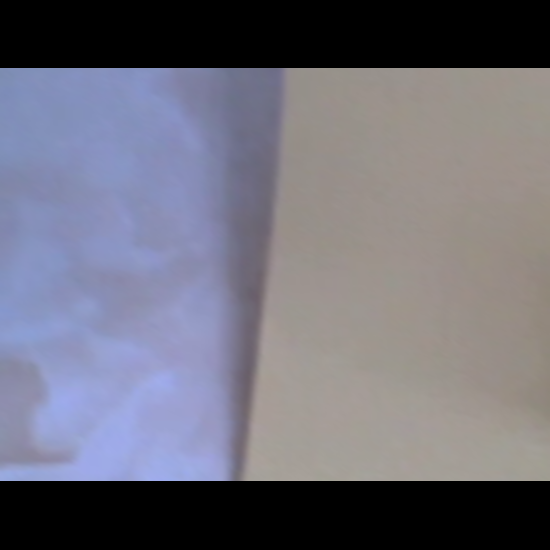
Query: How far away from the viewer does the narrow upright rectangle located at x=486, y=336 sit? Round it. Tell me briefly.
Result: Close to 19 cm.
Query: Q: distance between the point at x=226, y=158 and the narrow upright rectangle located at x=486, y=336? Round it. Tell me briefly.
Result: They're about 9 cm apart.
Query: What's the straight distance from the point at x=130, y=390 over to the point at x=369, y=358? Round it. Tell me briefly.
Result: It's about 6 cm.
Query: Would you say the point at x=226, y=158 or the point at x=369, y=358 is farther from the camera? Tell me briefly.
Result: That's the point at x=226, y=158.
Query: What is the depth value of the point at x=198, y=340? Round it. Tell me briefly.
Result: Maybe 22 cm.
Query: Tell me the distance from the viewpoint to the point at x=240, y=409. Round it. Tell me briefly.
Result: It's 22 cm away.
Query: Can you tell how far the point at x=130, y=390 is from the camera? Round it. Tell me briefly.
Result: Looks like 20 cm.
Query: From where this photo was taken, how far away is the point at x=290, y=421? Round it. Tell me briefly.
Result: I'd say 20 cm.
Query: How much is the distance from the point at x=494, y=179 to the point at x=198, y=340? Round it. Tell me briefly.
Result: Somewhere around 9 cm.
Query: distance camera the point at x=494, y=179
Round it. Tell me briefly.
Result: It's 19 cm away.
